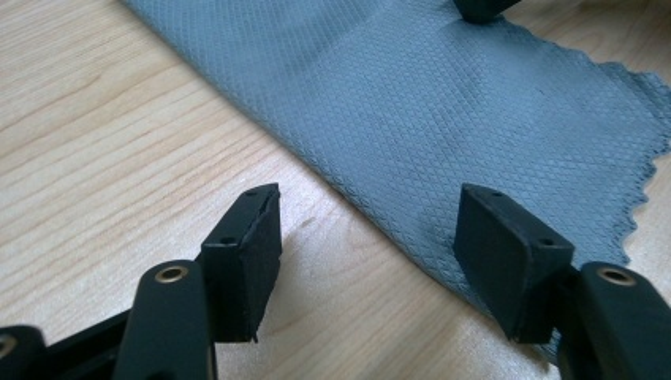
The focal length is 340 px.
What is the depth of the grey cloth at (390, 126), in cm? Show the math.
Physical span ≈ 18.8 cm
Edges: (172, 46), (630, 215)
Span in the image = sqrt((630 - 172)^2 + (215 - 46)^2) = 488 px
Distance = focal length * physical span / span in the image = 340 * 18.8 / 488 = 13.1 cm
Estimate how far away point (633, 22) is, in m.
0.159
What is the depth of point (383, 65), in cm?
14.5
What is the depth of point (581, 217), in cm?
9.8
